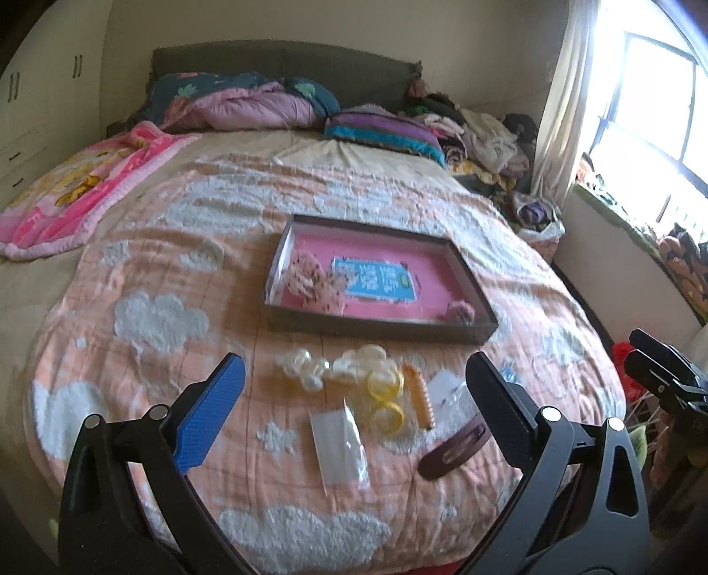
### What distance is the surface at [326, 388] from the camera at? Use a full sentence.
The distance from the camera to the surface at [326, 388] is 0.26 m.

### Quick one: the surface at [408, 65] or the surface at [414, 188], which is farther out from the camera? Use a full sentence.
For the surface at [414, 188] versus the surface at [408, 65], the deeper object is the surface at [408, 65].

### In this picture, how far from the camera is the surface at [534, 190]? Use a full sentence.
In camera coordinates, the surface at [534, 190] has a depth of 1.54 m.

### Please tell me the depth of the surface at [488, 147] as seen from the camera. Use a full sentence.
From the lens, the surface at [488, 147] is about 1.50 m away.

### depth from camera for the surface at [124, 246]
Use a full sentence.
Measured from the camera, the surface at [124, 246] is 0.33 m away.

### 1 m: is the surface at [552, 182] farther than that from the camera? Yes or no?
yes

